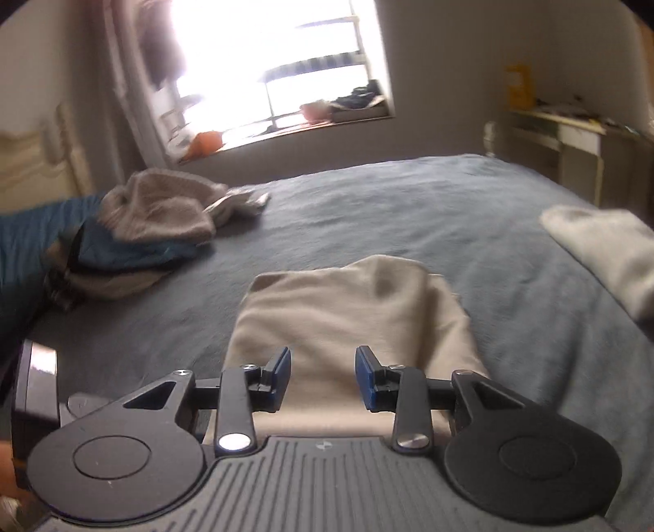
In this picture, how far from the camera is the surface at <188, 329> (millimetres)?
approx. 416 mm

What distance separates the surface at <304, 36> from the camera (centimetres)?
approx. 185.9 cm

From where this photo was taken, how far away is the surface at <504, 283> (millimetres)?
approx. 357 mm

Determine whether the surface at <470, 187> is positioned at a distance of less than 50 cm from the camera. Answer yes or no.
no

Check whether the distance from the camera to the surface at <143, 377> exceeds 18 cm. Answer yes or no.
yes

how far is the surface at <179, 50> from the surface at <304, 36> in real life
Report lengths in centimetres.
approx. 98.4 cm

